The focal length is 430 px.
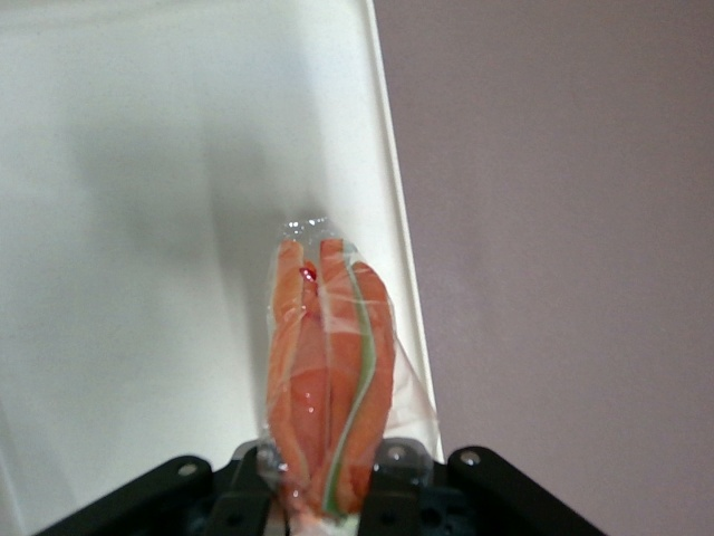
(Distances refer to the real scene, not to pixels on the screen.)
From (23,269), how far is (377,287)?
8.27 inches

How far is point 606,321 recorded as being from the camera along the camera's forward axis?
0.866 feet

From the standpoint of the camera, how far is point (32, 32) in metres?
0.221

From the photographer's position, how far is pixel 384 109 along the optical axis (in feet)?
0.778

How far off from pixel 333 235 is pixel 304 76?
0.287 feet

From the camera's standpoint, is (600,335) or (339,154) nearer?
(339,154)

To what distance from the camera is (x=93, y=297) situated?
0.794 feet

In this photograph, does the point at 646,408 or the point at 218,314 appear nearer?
the point at 218,314

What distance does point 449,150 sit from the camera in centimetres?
24.3

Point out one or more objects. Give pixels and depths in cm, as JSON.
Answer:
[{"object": "sandwich", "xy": [329, 381], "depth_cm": 12.3}]

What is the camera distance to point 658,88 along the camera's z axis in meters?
0.245

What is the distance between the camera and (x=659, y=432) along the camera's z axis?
278 millimetres

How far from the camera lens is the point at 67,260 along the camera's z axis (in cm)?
23.8

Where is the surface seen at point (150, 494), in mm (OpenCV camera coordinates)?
(-47, 50, 95)

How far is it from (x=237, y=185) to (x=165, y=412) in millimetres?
141

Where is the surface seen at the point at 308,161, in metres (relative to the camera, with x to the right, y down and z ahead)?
(-0.030, -0.059, 0.238)

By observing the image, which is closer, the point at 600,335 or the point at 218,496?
the point at 218,496

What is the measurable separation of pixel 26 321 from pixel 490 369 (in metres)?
0.272
